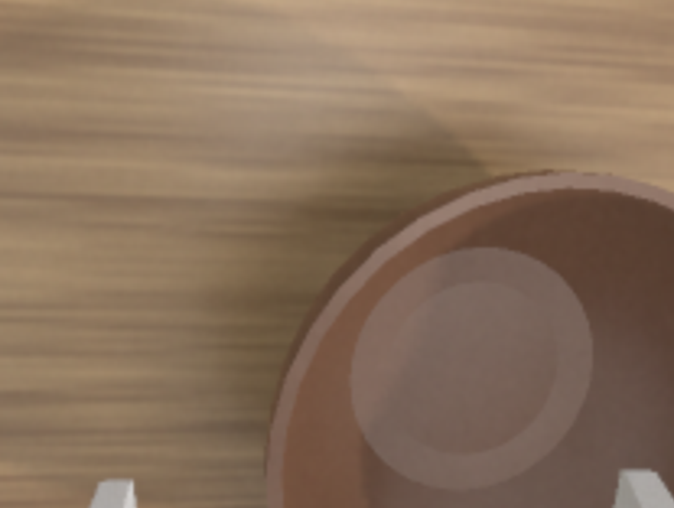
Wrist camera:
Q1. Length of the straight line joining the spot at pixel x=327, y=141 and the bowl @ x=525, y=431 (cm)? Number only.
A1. 9.0

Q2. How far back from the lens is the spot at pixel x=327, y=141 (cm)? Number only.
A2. 21.5

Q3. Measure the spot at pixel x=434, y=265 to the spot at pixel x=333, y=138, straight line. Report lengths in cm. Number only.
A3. 3.9

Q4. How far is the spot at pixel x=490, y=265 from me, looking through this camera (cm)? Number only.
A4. 22.9

